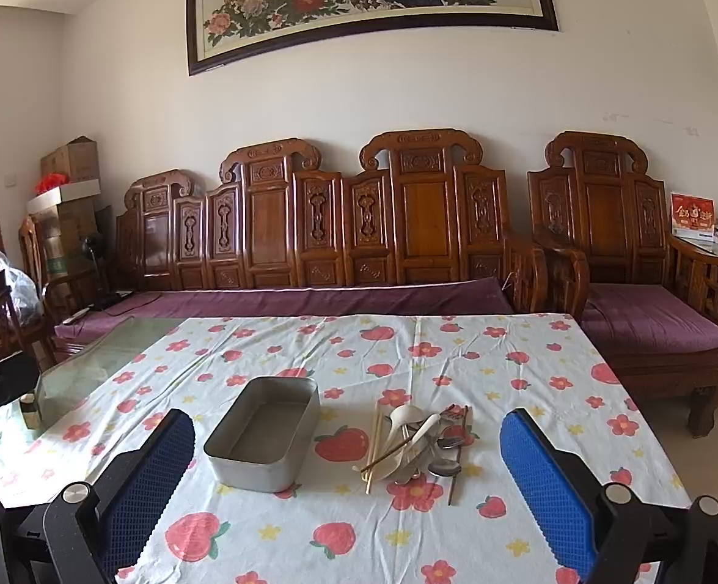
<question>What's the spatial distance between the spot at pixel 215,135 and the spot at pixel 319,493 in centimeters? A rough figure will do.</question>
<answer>About 178cm.</answer>
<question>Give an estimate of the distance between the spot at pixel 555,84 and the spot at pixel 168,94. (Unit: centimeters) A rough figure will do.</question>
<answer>About 193cm.</answer>
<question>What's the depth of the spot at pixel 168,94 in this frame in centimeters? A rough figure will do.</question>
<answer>About 167cm.</answer>
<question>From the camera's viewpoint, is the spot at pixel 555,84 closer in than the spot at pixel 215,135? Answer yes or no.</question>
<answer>Yes.</answer>
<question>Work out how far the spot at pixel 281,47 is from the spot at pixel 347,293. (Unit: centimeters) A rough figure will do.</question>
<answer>About 121cm.</answer>
